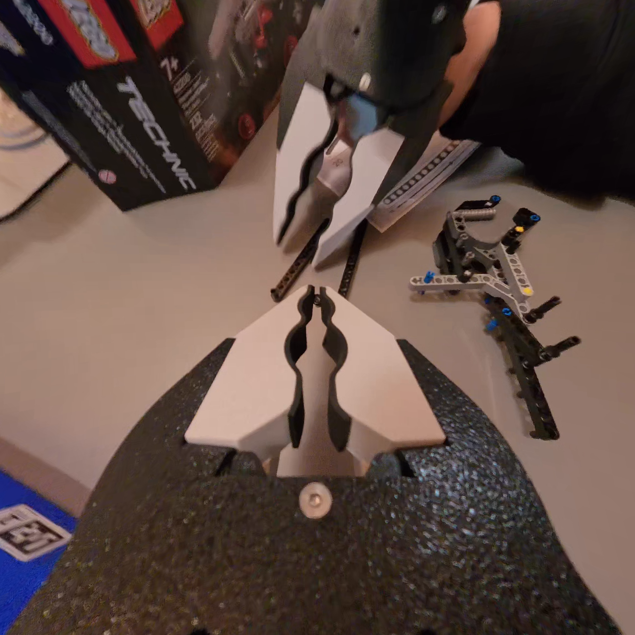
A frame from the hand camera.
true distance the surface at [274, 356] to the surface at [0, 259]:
0.313 metres
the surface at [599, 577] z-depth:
0.154 metres
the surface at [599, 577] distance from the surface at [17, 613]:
0.287 metres
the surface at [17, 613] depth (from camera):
0.105 metres
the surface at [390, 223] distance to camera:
0.236 metres
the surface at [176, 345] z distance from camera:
0.207 metres
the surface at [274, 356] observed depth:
0.089 metres
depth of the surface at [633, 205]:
0.231 metres
